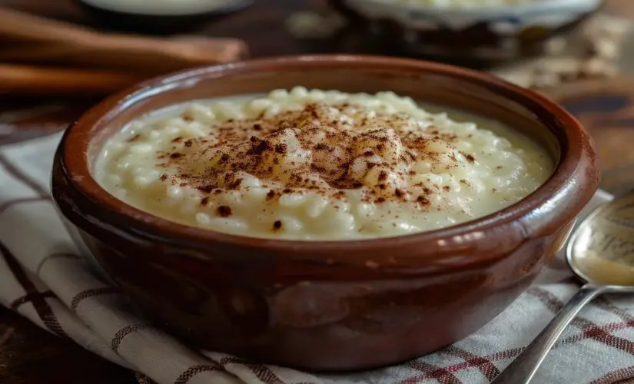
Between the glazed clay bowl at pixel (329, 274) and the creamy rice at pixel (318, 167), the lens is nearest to the glazed clay bowl.
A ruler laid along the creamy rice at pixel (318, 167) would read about 13 centimeters.
